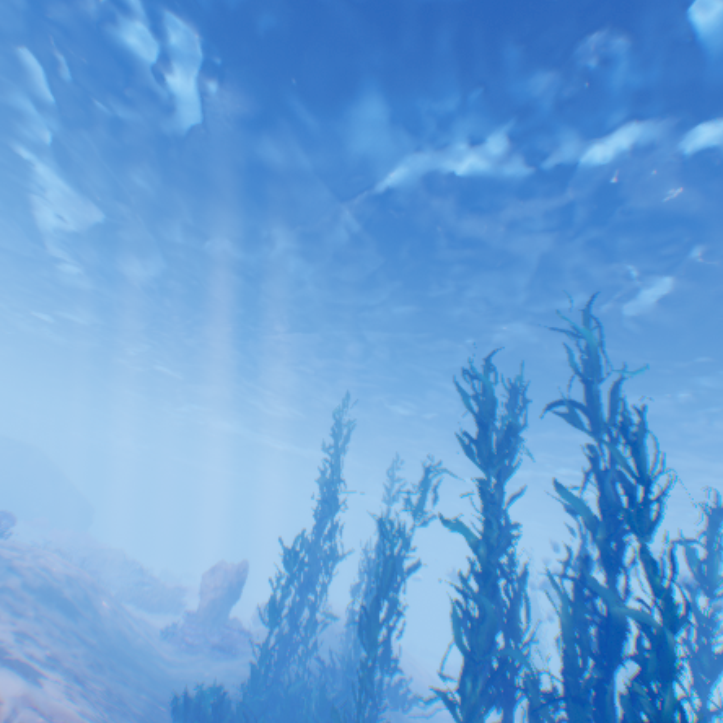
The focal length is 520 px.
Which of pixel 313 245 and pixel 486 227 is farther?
pixel 313 245

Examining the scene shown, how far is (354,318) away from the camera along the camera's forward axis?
21.6m

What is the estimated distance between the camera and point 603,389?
22.7m

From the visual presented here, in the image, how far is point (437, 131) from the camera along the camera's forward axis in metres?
11.9

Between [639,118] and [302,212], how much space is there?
8997mm

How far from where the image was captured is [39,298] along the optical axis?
28.0 metres

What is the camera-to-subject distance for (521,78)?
10.3m

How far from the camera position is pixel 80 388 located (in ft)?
155

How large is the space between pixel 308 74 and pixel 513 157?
5.15 metres

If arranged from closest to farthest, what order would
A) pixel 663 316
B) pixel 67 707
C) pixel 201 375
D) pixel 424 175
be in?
pixel 67 707 < pixel 424 175 < pixel 663 316 < pixel 201 375

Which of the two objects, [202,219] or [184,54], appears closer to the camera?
[184,54]

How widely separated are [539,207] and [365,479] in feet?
137

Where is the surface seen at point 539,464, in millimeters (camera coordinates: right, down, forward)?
(10659, 6043, 34214)

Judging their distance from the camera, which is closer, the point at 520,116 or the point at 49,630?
the point at 49,630

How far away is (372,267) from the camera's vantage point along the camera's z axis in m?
17.8

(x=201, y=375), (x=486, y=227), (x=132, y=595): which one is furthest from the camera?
(x=201, y=375)

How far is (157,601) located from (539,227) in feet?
70.3

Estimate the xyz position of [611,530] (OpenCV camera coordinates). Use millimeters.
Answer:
(3434, 2285, 8053)

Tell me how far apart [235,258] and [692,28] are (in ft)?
48.3

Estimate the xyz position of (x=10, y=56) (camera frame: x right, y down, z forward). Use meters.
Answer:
(-9.26, -8.06, 12.02)

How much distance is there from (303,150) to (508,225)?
597 cm

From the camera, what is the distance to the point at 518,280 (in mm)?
16821

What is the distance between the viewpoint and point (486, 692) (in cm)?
824
